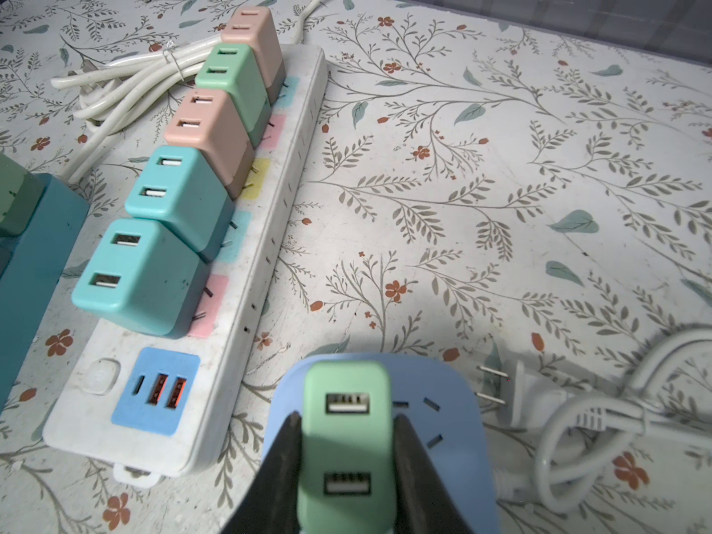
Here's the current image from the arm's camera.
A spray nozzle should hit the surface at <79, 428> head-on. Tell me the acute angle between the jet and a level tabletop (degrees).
89 degrees

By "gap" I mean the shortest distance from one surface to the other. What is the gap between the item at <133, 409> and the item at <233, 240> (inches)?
2 inches

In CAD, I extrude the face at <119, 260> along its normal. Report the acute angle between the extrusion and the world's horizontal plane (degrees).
89 degrees

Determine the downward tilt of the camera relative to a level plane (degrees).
64 degrees

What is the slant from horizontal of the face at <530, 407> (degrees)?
5 degrees

